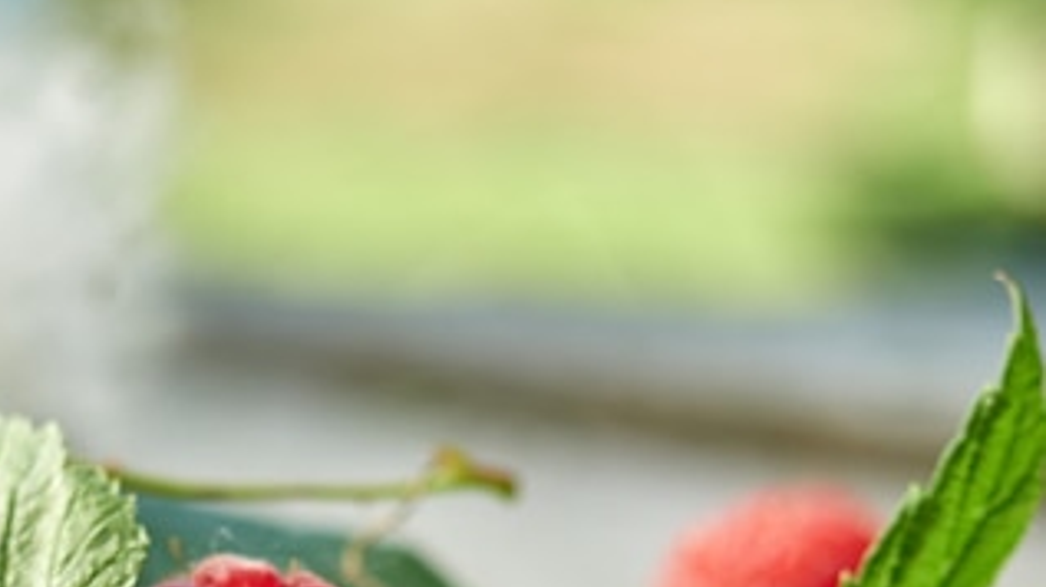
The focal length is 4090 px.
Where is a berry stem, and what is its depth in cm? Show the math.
Location: (404, 489)
Edge pixels: (123, 486), (513, 479)
Apparent size = √((513 - 123)² + (486 - 479)²) = 390 px
Physical size ≈ 1.9 cm
Depth = focal length × physical size / apparent size = 4090 × 1.9 / 390 = 19.9 cm
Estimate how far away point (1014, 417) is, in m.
0.164
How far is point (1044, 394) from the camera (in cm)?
16.9
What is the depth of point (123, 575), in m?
0.166
